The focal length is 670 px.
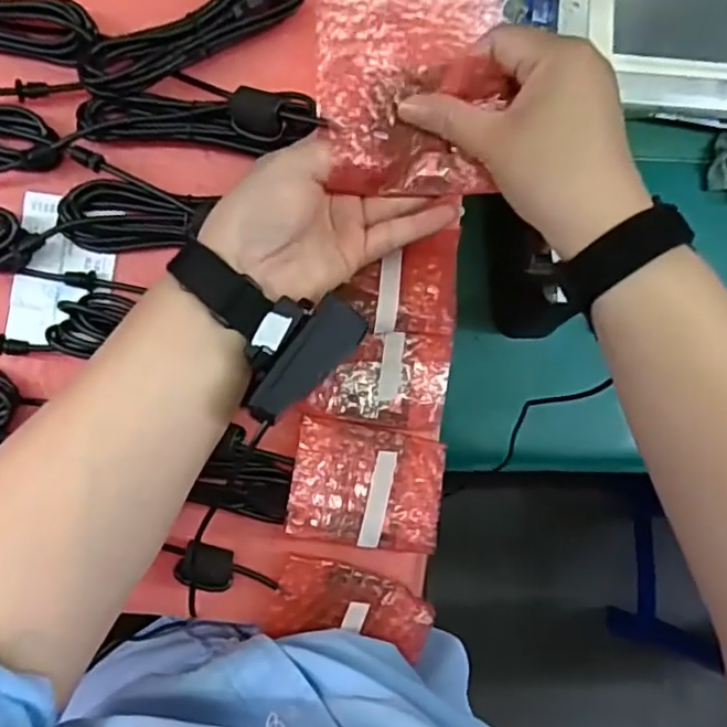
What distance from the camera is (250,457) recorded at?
1.322ft

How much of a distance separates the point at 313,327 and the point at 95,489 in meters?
0.125

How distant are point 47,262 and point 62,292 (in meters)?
0.022

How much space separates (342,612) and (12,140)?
1.176ft

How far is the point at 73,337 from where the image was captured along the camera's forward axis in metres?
0.395

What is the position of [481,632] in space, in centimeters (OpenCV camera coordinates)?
(22.1, 50.7, 127.0)

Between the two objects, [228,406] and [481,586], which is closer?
[228,406]

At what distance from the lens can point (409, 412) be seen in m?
0.417

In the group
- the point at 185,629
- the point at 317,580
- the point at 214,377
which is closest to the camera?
the point at 214,377

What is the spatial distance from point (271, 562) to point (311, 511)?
2.02 inches

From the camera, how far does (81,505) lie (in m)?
0.283

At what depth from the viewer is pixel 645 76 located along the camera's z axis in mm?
631

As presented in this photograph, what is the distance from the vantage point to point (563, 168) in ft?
1.023

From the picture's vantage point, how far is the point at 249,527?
424 mm

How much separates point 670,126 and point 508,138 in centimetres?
43.5

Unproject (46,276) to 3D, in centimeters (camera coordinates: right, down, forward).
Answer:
(-19.9, -5.5, 41.0)

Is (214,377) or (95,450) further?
(214,377)

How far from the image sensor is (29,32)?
1.297 ft

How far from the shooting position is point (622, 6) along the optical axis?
1.019 meters

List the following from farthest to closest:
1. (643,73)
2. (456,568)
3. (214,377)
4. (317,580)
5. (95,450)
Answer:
(456,568), (643,73), (317,580), (214,377), (95,450)

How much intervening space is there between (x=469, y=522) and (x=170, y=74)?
1.033 metres

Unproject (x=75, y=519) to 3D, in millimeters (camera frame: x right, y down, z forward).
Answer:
(-124, 67, 281)

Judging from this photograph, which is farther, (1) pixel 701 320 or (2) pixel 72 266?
(2) pixel 72 266
